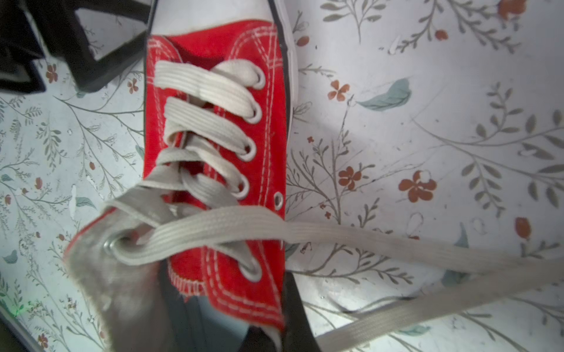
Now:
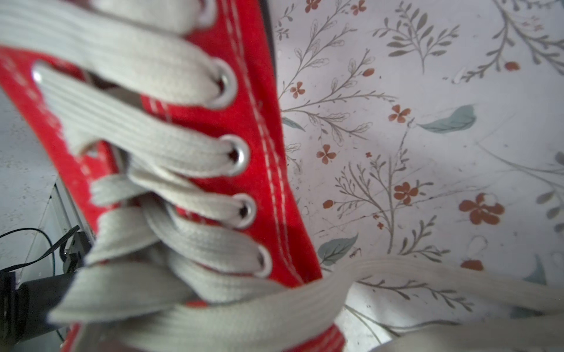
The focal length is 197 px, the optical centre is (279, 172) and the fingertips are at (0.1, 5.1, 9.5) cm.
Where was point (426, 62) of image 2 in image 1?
[362, 30]
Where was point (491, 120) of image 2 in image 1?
[424, 94]
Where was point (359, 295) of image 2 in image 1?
[313, 288]
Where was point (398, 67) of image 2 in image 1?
[334, 35]
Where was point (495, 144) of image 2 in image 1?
[428, 120]
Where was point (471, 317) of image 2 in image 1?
[411, 289]
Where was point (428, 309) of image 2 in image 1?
[376, 289]
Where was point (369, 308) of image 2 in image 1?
[323, 299]
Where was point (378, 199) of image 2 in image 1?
[323, 187]
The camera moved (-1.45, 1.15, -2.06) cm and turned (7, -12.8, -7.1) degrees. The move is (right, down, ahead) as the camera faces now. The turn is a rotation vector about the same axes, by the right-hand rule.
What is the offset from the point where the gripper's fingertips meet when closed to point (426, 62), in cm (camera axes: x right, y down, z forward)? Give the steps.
Match in image 1: (362, 30)
Lens distortion: small
Without the rotation = (362, 30) rotated by (-7, 12.8, 7.1) degrees = (428, 62)
Disparity in x = 428 − 426 = 2 px, too small to triangulate
Estimated depth ≈ 13.1 cm
Right of the camera ≈ 9.8 cm
Down from the camera ≈ -6.8 cm
From the fingertips = (right, down, depth) − fingertips = (9.8, -6.8, 13.1) − (0.1, 5.1, 9.5) = (9.7, -11.9, 3.6) cm
Between the fingers? no
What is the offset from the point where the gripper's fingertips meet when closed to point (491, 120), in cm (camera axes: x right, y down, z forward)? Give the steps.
Match in image 1: (424, 94)
Lens distortion: small
Without the rotation = (424, 94) rotated by (-7, 12.8, 7.1) degrees = (508, 131)
Disparity in x = 508 − 491 = 17 px
Pixels from centre = 508 − 279 = 229 px
Depth = (focal length × move right − pixels from centre × move ahead) ÷ disparity = (197 × (-1.45) − 229 × (-2.06)) ÷ 17 = (-285.65 − (-471.74)) ÷ 17 = 186.09 ÷ 17 = 10.9 cm
Right of the camera ≈ 11.7 cm
Down from the camera ≈ -2.7 cm
From the fingertips = (right, down, depth) − fingertips = (11.7, -2.7, 10.9) − (0.1, 5.1, 9.5) = (11.6, -7.8, 1.4) cm
Between the fingers? no
